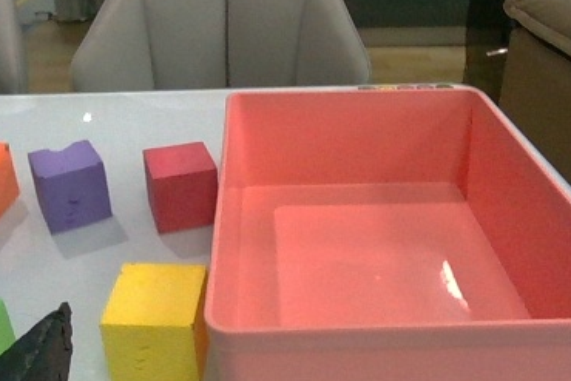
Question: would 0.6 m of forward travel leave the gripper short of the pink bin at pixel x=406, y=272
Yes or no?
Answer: No

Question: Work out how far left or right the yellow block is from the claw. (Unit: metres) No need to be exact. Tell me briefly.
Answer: Just about 0.07 m left.

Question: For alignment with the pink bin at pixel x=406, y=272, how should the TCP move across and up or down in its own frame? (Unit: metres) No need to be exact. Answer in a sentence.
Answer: Move 0.12 m right and 0.26 m down.

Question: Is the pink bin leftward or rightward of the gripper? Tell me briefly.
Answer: From what I can see, right.

